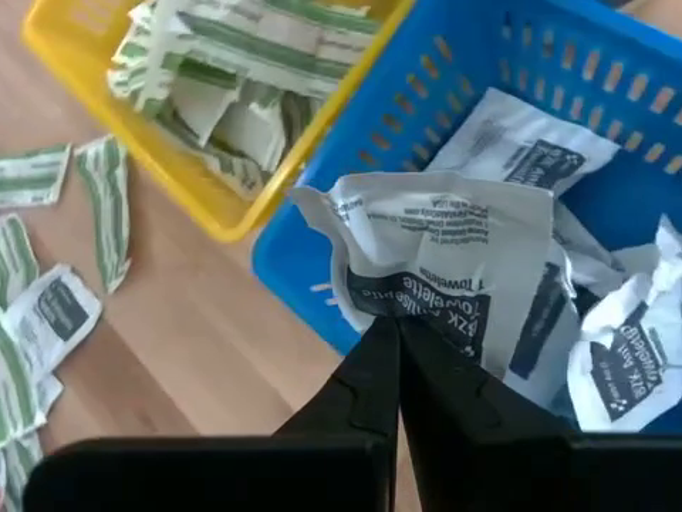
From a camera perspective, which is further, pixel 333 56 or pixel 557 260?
pixel 333 56

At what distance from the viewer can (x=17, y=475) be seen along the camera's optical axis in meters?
0.25

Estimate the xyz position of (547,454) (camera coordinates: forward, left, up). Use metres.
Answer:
(0.038, -0.017, -0.017)

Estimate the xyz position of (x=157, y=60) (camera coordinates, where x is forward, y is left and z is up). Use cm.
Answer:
(16.3, 6.5, 6.9)

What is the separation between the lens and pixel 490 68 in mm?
160

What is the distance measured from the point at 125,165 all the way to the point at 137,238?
4.0 centimetres

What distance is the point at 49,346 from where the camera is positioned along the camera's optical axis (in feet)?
0.83

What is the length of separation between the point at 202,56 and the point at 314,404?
0.15 metres

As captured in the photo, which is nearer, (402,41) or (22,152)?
(402,41)

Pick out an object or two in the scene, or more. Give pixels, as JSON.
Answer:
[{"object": "crumpled white packet", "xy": [442, 270]}]

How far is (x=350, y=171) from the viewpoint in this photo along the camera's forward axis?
0.493 ft

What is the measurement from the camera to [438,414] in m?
0.07

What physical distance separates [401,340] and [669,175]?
0.12 meters

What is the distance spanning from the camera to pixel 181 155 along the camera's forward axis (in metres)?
0.18

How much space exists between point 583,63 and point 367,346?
104mm

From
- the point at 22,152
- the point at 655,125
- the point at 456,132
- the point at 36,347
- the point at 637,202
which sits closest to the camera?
the point at 655,125

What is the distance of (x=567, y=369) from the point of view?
0.12 m

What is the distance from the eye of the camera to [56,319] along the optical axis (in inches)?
10.01
